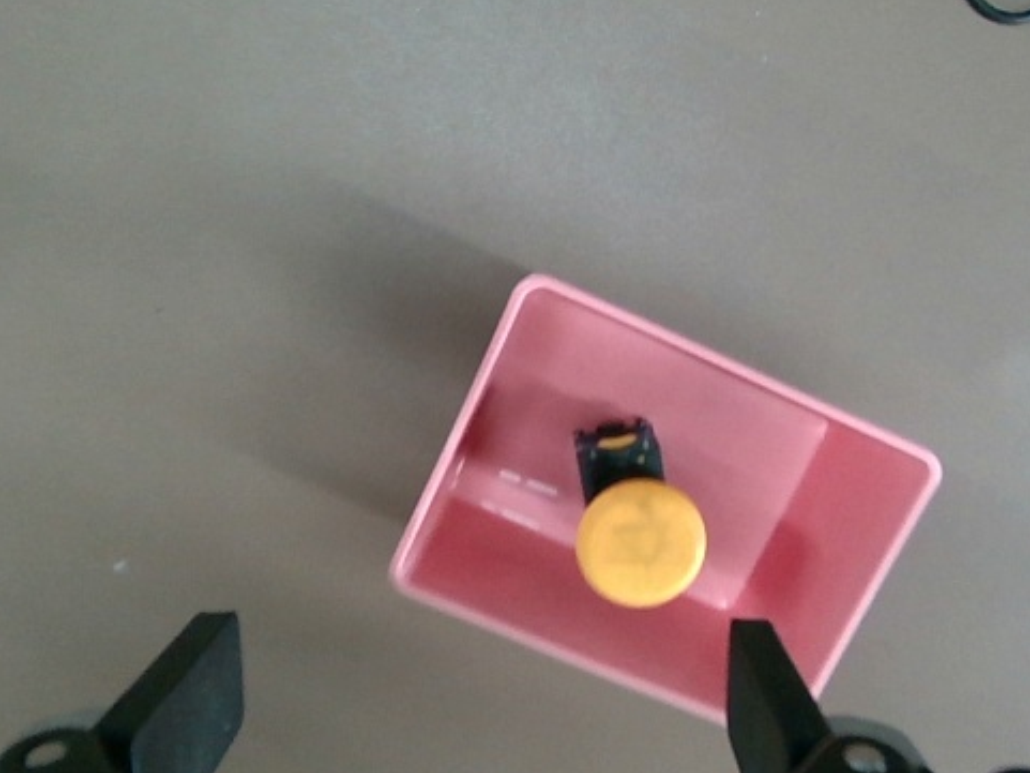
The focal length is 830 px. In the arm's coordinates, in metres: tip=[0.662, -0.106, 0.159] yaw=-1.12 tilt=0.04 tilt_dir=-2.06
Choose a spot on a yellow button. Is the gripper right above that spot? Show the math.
Yellow button: at (639, 542)
Where the gripper would land: (505, 431)
Offset right in the picture: about 0.040 m
Offset up in the picture: about -0.014 m
Picture right, in the arm's axes = (cos(yaw), sin(yaw)) = (cos(-1.12), sin(-1.12)) = (0.436, -0.900)
Picture up, in the arm's axes = (-sin(yaw), cos(yaw)) = (0.900, 0.436)
Move = offset right * picture right + offset up * picture up = 0.040 * (0.436, -0.900) + (-0.014) * (0.900, 0.436) = (0.005, -0.042) m
New position = tip + move = (0.662, -0.106) + (0.005, -0.042) = (0.667, -0.148) m
Length of the move = sqrt(0.005^2 + (-0.042)^2) = 0.042 m
Lined up (within 0.02 m)? 0.042 >= 0.02, so no
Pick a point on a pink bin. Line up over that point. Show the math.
Pink bin: at (480, 465)
Where the gripper would land: (505, 431)
Offset right in the picture: about -0.010 m
Offset up in the picture: about -0.014 m
Picture right, in the arm's axes = (cos(yaw), sin(yaw)) = (cos(-1.12), sin(-1.12)) = (0.436, -0.900)
Picture up, in the arm's axes = (-sin(yaw), cos(yaw)) = (0.900, 0.436)
Move = offset right * picture right + offset up * picture up = -0.010 * (0.436, -0.900) + (-0.014) * (0.900, 0.436) = (-0.017, 0.003) m
New position = tip + move = (0.662, -0.106) + (-0.017, 0.003) = (0.645, -0.103) m
Length of the move = sqrt((-0.017)^2 + 0.003^2) = 0.017 m
Lined up before moving (within 0.02 m)? 0.017 < 0.02, so yes
